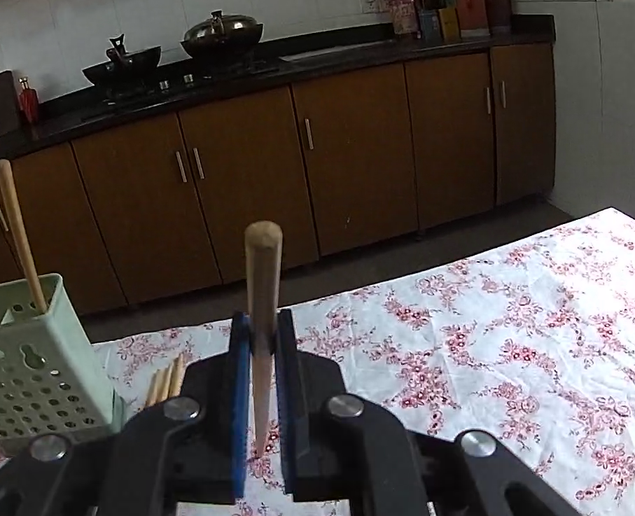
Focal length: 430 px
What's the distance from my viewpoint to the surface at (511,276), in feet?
1.5 feet.
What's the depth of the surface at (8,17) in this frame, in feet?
4.3 feet.
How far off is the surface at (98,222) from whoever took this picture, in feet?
4.4 feet.
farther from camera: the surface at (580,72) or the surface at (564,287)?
The surface at (580,72).
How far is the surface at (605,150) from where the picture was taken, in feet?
4.5 feet.
